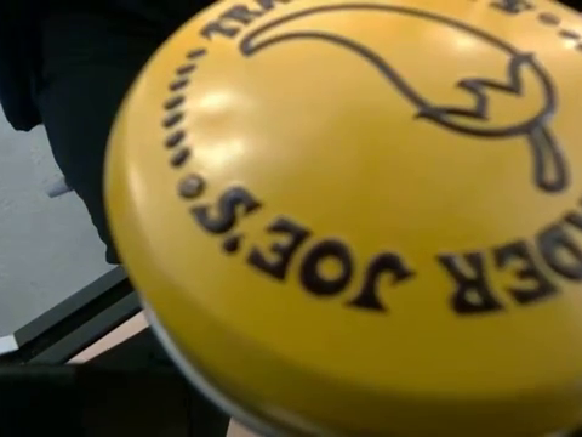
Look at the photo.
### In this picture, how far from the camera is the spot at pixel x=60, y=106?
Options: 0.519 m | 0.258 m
0.519 m

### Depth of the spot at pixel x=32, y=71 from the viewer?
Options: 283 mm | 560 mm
560 mm

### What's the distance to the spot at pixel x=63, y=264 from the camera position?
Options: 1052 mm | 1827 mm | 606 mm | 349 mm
1052 mm

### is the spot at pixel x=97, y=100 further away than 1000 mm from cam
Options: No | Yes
No

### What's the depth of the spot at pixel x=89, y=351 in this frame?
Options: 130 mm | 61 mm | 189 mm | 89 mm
130 mm

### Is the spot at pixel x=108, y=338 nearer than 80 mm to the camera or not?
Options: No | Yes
No

